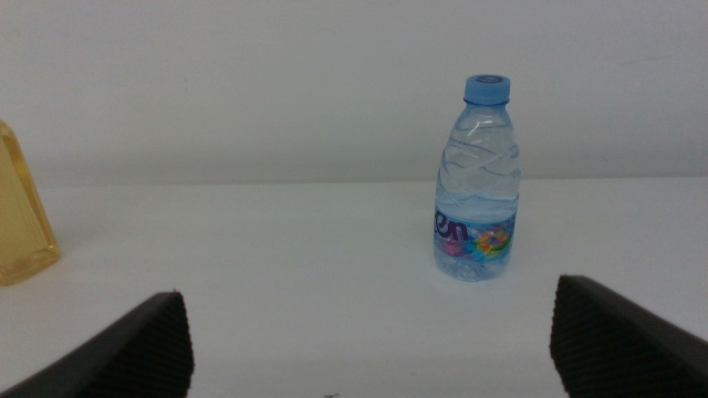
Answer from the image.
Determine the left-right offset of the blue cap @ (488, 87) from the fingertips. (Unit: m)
0.089 metres right
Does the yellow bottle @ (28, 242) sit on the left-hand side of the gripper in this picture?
yes
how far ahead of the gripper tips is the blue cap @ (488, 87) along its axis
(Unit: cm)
26.1 centimetres
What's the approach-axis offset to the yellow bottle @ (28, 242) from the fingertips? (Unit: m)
0.306 metres
